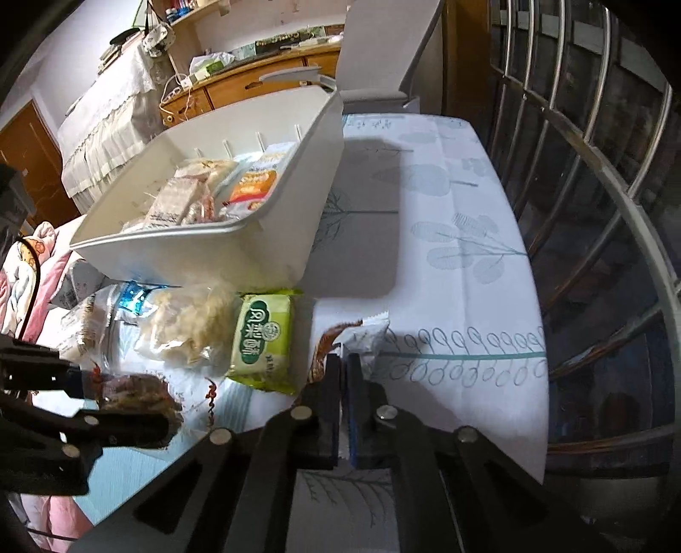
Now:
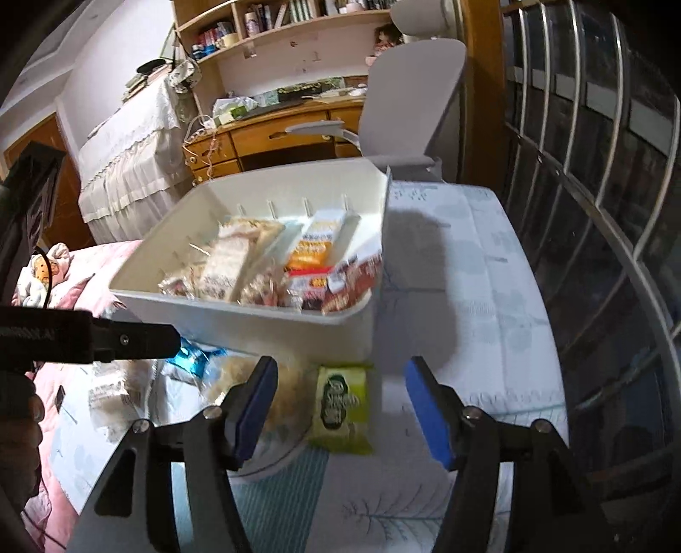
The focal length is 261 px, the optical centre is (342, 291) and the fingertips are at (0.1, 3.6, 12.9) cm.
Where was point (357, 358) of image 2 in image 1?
[282, 282]
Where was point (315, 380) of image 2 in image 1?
[239, 308]
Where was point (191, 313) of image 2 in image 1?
[131, 250]
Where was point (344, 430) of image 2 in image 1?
[261, 364]
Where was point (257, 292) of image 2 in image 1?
[189, 219]
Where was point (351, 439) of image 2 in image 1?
[269, 374]
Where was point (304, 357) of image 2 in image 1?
[228, 283]
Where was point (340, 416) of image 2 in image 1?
[258, 347]
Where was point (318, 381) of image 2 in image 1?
[241, 310]
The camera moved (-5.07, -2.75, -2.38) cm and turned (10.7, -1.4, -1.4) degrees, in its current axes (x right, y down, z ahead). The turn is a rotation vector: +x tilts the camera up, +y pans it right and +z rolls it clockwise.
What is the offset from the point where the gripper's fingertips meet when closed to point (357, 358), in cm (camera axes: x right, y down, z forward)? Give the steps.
Same point in image 1: (282, 282)
Lens distortion: small
Corrected for the turn = (282, 282) rotated by (-10.7, 1.4, 1.4) degrees = (288, 330)
Parallax in x = 288 - 357 = -69 px
Pixels from centre = 288 - 342 = -54 px
Depth = (focal length * move right - pixels from centre * move ahead) / parallax = (261 * (-5.07) - (-54) * (-2.38)) / (-69) = (-1323.27 - 128.52) / (-69) = -1451.79 / (-69) = 21.0 cm
Right of the camera = (x - centre x) * depth / focal length = (357 - 342) * 21.0 / 261 = 1.2 cm
Down from the camera = (y - centre y) * depth / focal length = (358 - 291) * 21.0 / 261 = 5.4 cm
From the fingertips = (right, down, depth) - fingertips = (1.2, 5.4, 21.0) - (0.1, 3.6, 12.9) = (1.1, 1.8, 8.1) cm
Between the fingers? no
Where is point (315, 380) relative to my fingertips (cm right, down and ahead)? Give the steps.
Same point in image 1: (239, 308)
Lens distortion: small
Corrected for the turn = (239, 308) rotated by (-10.7, 1.4, 1.4) degrees = (242, 355)
Parallax in x = 242 - 315 = -73 px
Pixels from centre = 242 - 342 = -100 px
Depth = (focal length * move right - pixels from centre * move ahead) / parallax = (261 * (-5.07) - (-100) * (-2.38)) / (-73) = (-1323.27 - 238) / (-73) = -1561.27 / (-73) = 21.4 cm
Right of the camera ≈ -2.3 cm
Down from the camera ≈ 7.7 cm
From the fingertips = (right, down, depth) - fingertips = (-2.3, 7.7, 21.4) - (0.1, 3.6, 12.9) = (-2.4, 4.1, 8.5) cm
Between the fingers? no
